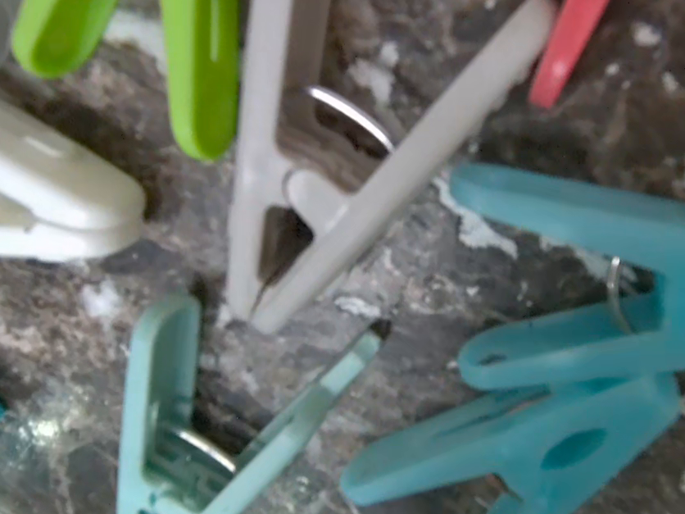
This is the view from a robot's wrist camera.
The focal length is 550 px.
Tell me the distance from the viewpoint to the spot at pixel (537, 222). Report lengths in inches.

2.6 in or so.

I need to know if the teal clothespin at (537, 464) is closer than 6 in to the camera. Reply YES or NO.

YES

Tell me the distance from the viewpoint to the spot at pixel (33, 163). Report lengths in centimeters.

Maybe 9.2 cm.

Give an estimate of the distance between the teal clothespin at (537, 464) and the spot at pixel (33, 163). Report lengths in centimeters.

8.5 cm

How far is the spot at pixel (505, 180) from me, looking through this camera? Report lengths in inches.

2.6 in from the camera.

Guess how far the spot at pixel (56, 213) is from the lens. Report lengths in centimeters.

9.2 cm or so.

